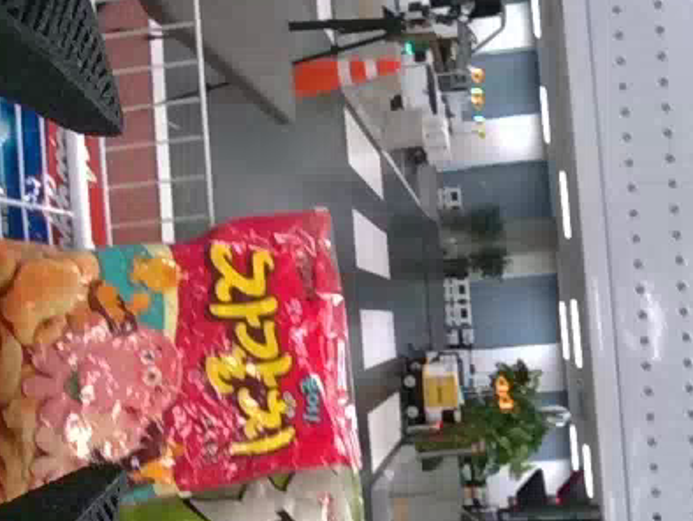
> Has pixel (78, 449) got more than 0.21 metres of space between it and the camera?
Yes.
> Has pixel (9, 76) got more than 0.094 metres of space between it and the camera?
Yes.
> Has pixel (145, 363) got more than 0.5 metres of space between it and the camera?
No.
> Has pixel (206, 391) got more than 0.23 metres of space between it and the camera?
Yes.
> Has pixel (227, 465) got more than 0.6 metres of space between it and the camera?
No.
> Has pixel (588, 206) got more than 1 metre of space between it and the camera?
No.
